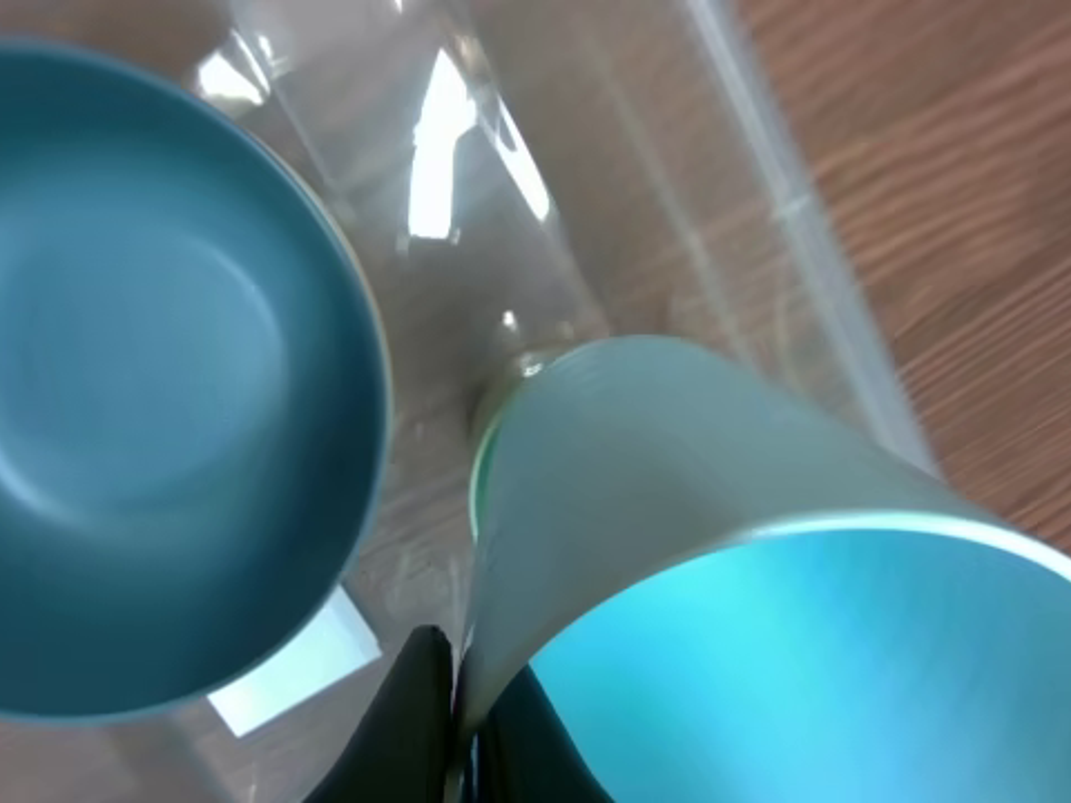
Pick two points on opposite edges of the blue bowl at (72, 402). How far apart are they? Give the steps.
Actual span: about 16.7 cm
Opposite edges: (71, 50), (71, 717)
Span in pixels = 717 - 50 = 667 px
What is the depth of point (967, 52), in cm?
26.3
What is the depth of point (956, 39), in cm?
26.2
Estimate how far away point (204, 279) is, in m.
0.236
